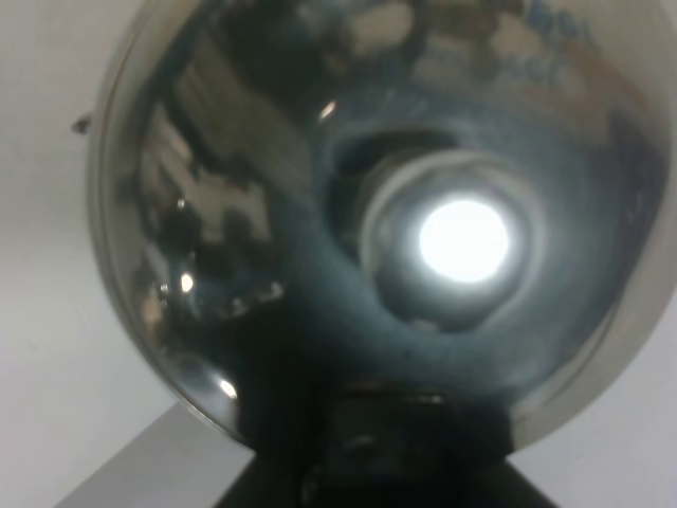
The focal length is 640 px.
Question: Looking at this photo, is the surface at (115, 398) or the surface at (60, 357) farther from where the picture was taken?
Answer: The surface at (115, 398)

